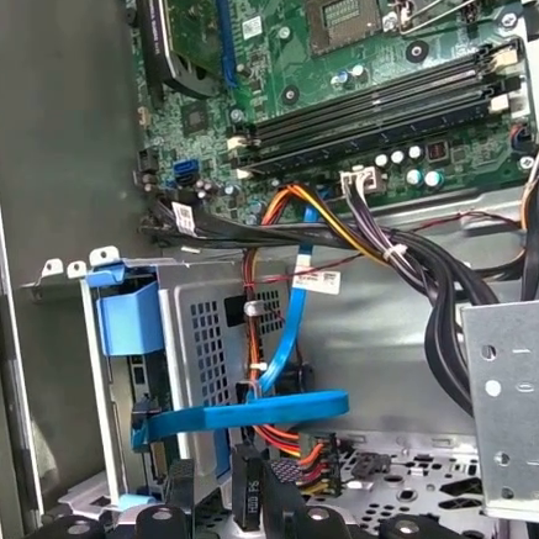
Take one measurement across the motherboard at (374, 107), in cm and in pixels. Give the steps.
Actual size ≈ 25.0 cm
Edges: (139, 107), (530, 107)
Size in pixels = 530 - 139 = 391 px
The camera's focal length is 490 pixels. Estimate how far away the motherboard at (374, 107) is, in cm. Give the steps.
Depth = focal length × actual size / size in pixels = 490 × 25.0 / 391 = 31.3 cm
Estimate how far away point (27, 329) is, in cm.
24.8
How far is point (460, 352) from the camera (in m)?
0.18
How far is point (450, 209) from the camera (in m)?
0.27
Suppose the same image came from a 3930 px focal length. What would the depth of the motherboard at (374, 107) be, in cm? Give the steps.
Depth = focal length × actual size / size in pixels = 3930 × 25.0 / 391 = 251.3 cm
